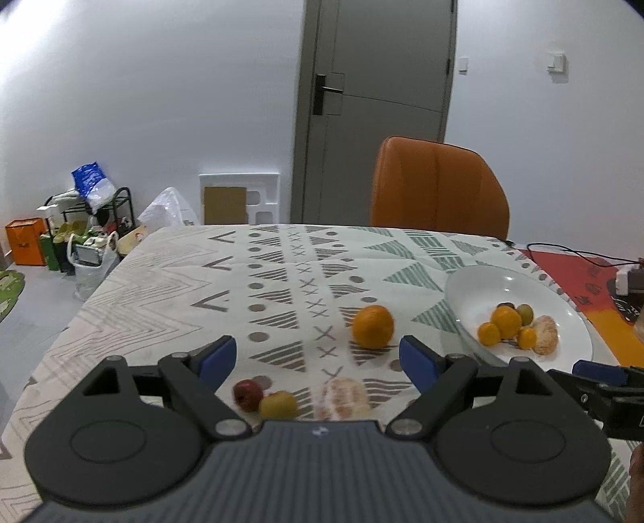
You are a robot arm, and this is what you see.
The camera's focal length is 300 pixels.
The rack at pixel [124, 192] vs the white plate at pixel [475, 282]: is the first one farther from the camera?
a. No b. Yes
b.
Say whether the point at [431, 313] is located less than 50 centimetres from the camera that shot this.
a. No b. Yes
b.
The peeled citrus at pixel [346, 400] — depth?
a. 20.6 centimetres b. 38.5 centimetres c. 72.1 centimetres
a.
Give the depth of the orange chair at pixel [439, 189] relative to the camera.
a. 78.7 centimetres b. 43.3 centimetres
a.
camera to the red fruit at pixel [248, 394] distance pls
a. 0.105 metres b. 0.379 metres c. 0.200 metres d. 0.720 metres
c.
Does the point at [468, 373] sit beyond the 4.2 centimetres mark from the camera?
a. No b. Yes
b.
